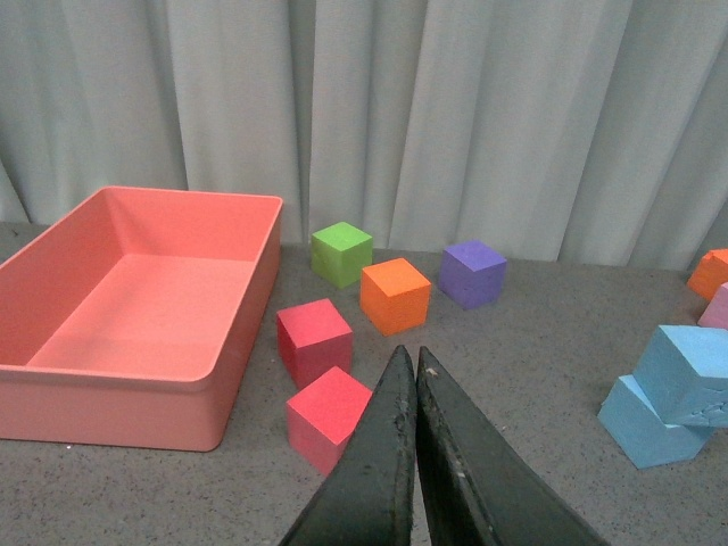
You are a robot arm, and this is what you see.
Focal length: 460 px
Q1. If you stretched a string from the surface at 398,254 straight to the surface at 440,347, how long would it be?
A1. 21.0 centimetres.

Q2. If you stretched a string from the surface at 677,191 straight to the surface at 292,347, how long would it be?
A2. 60.8 centimetres.

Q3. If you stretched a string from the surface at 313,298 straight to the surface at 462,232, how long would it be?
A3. 26.3 centimetres.

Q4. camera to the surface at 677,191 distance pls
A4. 66.2 centimetres.

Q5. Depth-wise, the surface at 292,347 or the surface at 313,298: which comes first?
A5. The surface at 292,347.

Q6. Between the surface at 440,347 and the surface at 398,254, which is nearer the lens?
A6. The surface at 440,347.

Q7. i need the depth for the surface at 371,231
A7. 70.8 centimetres.

